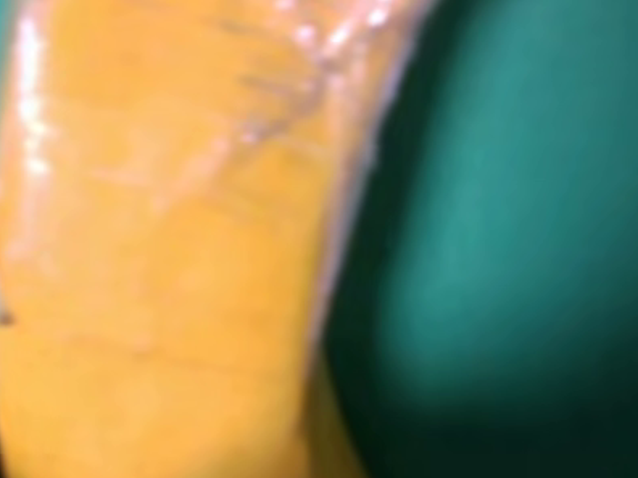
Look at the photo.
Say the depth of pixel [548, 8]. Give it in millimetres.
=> It's about 116 millimetres away.
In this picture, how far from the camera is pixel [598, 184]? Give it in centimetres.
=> Roughly 12 centimetres.
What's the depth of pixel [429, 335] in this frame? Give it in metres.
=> About 0.13 metres.
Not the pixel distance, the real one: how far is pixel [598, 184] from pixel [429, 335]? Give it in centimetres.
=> I get 3 centimetres.
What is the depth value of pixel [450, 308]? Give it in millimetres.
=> Depth: 127 millimetres.
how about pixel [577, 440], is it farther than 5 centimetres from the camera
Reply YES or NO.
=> YES
